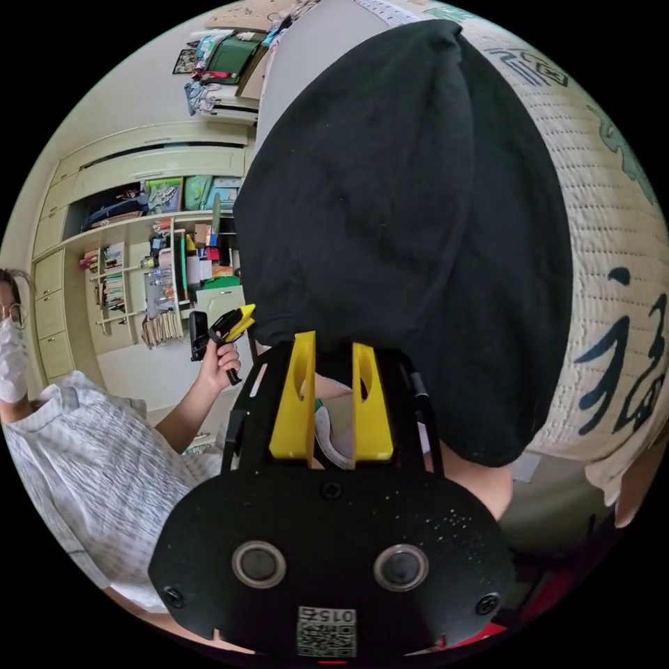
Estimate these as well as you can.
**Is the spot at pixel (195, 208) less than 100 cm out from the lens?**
no

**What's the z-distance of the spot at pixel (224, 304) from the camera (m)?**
Depth: 2.172 m.

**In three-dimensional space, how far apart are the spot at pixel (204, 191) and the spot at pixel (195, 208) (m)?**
Close to 0.235 m.

